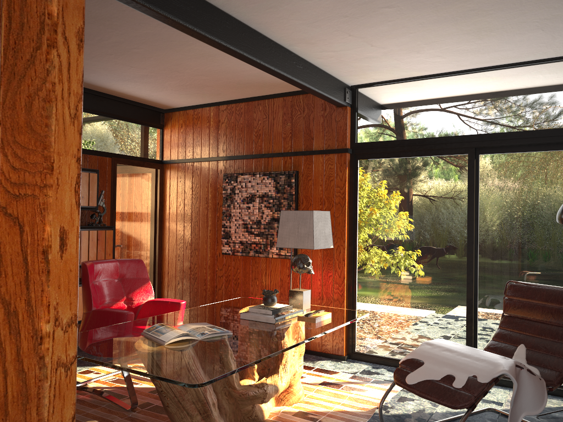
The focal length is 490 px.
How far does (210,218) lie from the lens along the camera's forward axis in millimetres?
5396

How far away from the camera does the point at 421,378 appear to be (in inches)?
109

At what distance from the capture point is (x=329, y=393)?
3630 mm

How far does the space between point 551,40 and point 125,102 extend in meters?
4.04

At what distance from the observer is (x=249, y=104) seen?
516 cm

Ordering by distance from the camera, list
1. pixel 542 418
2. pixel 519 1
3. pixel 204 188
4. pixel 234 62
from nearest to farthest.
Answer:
pixel 519 1 → pixel 542 418 → pixel 234 62 → pixel 204 188

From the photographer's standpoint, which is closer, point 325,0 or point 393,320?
point 325,0

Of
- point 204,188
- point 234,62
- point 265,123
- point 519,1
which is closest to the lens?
point 519,1

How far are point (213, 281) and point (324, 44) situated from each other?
9.48ft

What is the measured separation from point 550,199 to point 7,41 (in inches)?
155

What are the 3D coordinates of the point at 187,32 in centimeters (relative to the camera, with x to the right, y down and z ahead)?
(-54, -103, 280)

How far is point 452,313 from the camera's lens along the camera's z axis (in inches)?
162

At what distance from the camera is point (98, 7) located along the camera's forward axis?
2985 millimetres

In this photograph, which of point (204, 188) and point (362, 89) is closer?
point (362, 89)

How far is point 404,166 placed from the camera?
4.35m

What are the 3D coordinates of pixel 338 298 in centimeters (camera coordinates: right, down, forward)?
(53, 82, 457)

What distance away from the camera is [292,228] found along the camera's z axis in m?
3.53

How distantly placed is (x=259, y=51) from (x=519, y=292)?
97.1 inches

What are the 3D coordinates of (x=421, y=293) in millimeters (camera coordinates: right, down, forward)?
(1222, 720, 4242)

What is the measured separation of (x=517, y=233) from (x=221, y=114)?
3.19 meters

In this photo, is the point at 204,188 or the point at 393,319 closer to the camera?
the point at 393,319

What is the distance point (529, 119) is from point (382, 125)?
3.96 ft

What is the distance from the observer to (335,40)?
11.4 feet
